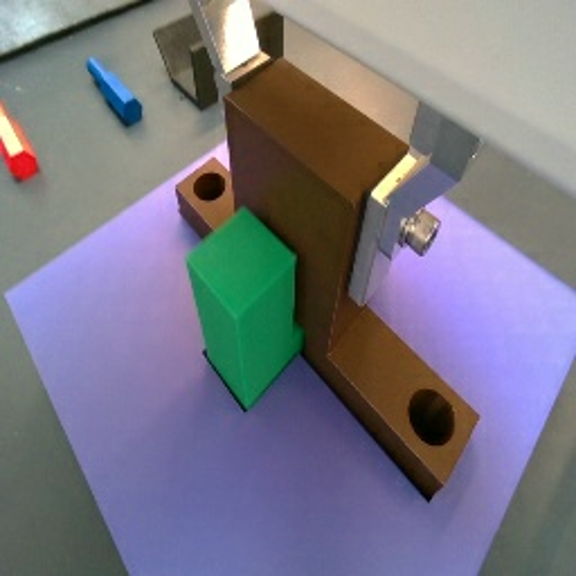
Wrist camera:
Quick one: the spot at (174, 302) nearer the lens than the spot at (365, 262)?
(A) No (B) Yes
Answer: A
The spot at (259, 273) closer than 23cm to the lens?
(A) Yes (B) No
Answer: A
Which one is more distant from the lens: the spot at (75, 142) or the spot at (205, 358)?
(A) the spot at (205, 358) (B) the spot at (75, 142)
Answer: B
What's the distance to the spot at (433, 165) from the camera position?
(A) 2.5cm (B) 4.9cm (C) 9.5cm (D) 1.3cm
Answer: C
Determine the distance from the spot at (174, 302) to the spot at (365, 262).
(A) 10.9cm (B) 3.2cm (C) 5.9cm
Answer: A
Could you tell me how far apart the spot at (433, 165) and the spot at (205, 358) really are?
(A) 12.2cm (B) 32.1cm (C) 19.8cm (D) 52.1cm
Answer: A
